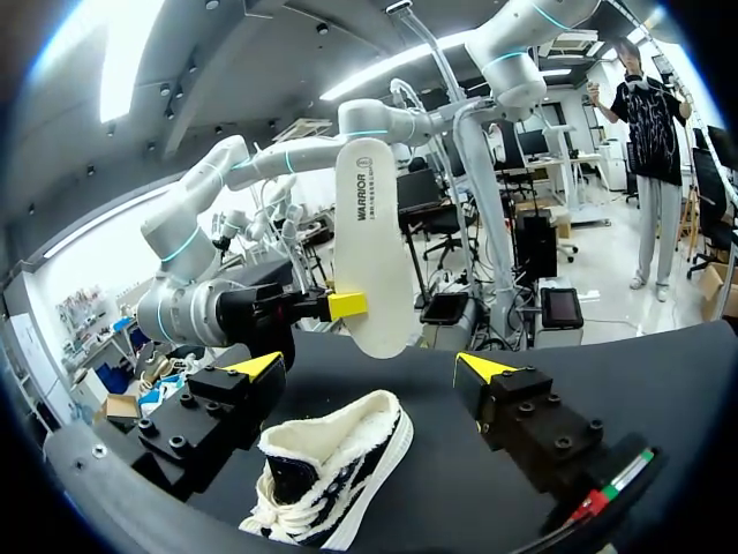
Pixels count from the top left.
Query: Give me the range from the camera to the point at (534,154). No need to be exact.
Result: roughly 2.79 metres
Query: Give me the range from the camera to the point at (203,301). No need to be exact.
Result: roughly 0.25 metres
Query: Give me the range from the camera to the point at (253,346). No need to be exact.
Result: roughly 0.25 metres
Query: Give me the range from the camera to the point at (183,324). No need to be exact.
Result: roughly 0.26 metres
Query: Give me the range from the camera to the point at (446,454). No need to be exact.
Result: roughly 0.20 metres
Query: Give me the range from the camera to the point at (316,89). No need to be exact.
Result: roughly 3.68 metres
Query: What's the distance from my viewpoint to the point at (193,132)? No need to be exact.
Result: roughly 3.11 metres
